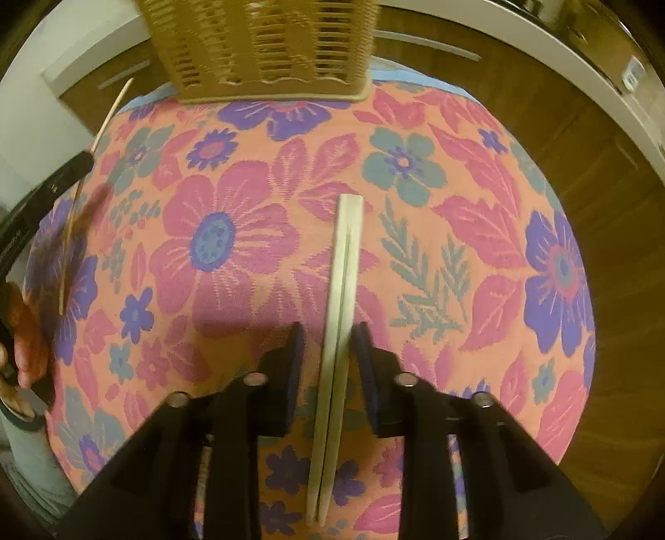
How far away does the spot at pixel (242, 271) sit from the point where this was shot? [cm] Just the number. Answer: 13.7
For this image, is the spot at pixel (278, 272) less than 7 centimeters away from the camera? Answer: nope
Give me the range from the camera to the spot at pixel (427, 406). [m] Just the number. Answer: 0.066
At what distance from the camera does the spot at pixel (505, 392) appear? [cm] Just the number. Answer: 11.7
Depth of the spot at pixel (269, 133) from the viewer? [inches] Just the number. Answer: 6.5
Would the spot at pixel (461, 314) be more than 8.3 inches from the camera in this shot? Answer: nope
